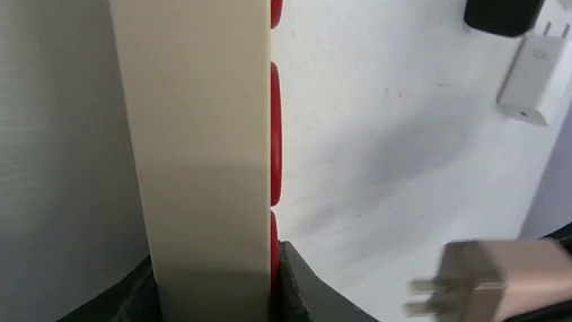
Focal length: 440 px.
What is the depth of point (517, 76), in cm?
31.8
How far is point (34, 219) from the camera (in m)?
0.12
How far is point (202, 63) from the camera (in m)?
0.08
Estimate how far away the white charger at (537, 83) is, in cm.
30.8
